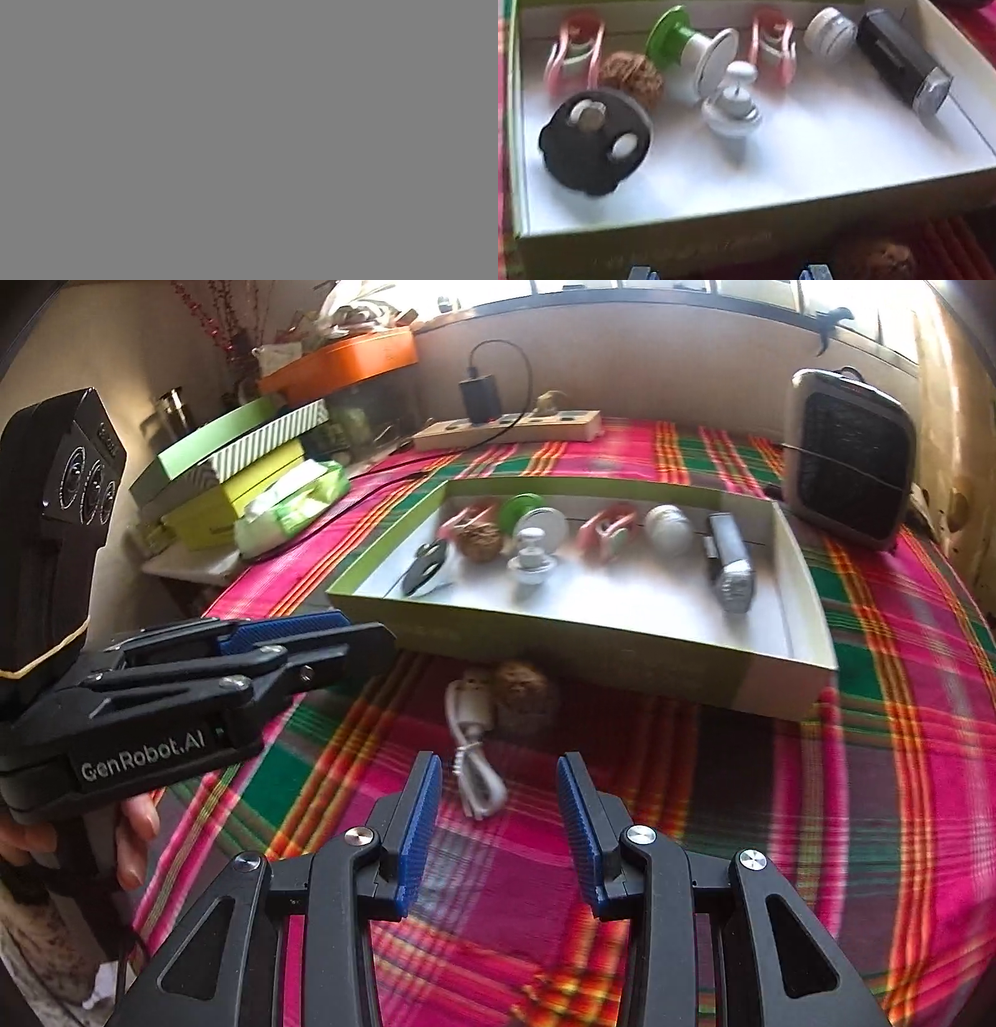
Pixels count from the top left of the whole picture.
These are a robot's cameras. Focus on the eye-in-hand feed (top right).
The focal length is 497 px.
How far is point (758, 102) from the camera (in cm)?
23.7
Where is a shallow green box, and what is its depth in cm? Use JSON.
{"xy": [647, 246], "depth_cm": 14.4}
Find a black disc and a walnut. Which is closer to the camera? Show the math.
Black disc: at (594, 141), depth ≈ 17.5 cm
Walnut: at (630, 76), depth ≈ 19.9 cm
Depths: 17.5 < 19.9
Answer: black disc
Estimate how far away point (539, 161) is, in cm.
18.6
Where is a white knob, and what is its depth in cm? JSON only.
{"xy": [735, 108], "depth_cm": 20.7}
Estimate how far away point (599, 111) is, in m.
0.181
